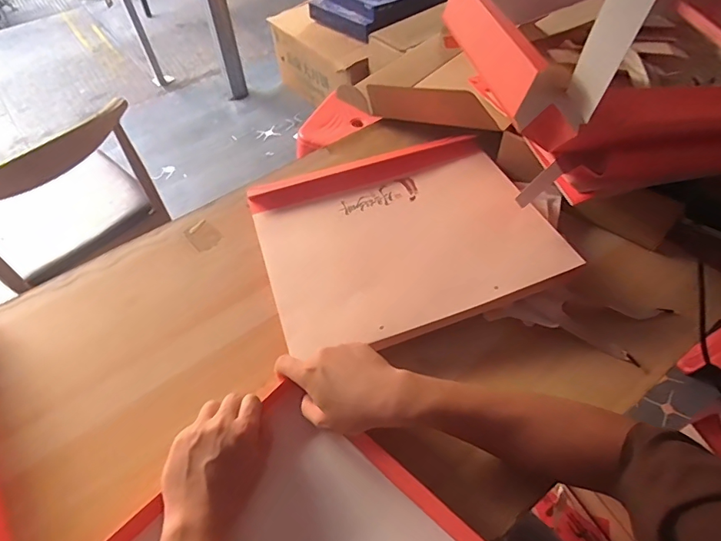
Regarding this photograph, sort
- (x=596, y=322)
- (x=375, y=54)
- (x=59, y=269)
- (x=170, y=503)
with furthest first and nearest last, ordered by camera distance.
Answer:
(x=375, y=54), (x=59, y=269), (x=596, y=322), (x=170, y=503)

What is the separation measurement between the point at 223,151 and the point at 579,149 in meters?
1.81

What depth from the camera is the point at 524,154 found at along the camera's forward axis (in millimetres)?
698

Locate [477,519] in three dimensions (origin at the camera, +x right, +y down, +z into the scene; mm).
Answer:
(116, 246, 471)

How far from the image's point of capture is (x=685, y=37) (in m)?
0.70

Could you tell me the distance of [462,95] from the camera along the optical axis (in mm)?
672

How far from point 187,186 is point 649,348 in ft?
5.87

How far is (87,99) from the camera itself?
2411 mm

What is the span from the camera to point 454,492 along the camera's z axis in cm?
48.1

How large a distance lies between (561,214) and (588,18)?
0.26 meters

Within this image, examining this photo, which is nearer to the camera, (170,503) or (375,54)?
(170,503)

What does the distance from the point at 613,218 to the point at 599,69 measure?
224 millimetres

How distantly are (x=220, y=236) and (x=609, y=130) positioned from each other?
52.4 cm

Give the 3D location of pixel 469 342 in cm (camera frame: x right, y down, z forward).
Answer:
(13.4, 8.8, 58.6)

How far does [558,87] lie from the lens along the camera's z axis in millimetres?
645

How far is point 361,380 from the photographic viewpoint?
47.0 cm

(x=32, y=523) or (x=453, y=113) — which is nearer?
(x=32, y=523)

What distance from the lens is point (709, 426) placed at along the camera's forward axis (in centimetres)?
88.4

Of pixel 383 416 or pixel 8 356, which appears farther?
pixel 8 356

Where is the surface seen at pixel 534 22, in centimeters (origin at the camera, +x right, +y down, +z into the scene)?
(26.0, -37.0, 71.1)

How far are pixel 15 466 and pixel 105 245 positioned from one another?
0.76 metres

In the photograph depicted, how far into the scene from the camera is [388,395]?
45.4cm

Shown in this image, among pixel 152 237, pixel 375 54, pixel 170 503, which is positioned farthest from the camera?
pixel 375 54
